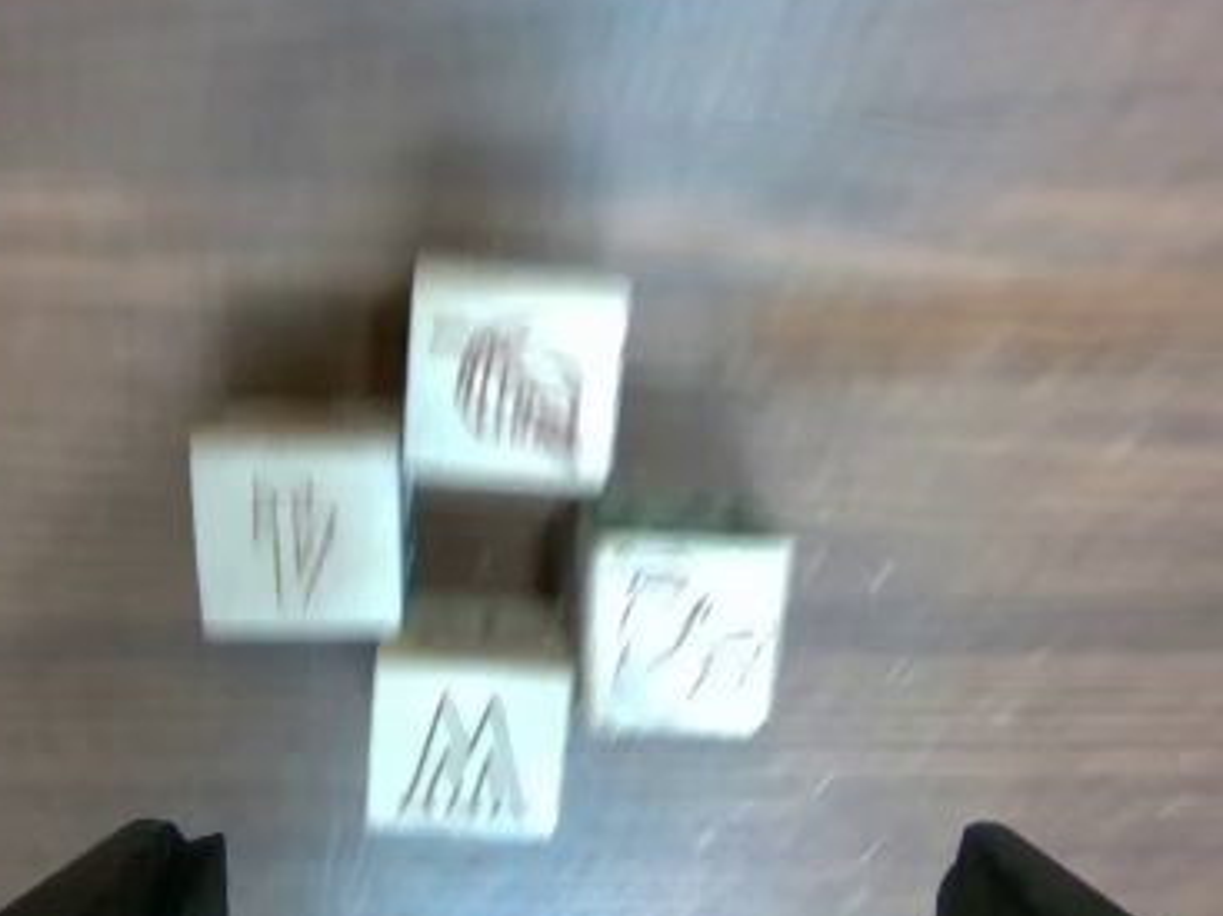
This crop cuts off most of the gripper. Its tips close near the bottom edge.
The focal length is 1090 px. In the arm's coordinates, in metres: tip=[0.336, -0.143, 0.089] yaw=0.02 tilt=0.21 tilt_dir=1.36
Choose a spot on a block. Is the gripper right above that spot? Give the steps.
Block: pixel (521, 331)
Going straight down, the gripper lands at: (512, 557)
Error right in the picture ≈ 0.001 m
Error up in the picture ≈ 0.042 m
Picture right, in the arm's axes = (cos(yaw), sin(yaw)) = (cos(0.02), sin(0.02)) = (1.000, 0.020)
Picture up, in the arm's axes = (-sin(yaw), cos(yaw)) = (-0.020, 1.000)
Move = error right × picture right + error up × picture up = 0.001 × (1.000, 0.020) + 0.042 × (-0.020, 1.000) = (0.000, 0.042) m
Target = tip + move = (0.336, -0.143) + (0.000, 0.042) = (0.336, -0.101) m
Distance to move = √(0.000² + 0.042²) = 0.042 m
Lined up (within 0.02 m)? 0.042 ≥ 0.02, so no
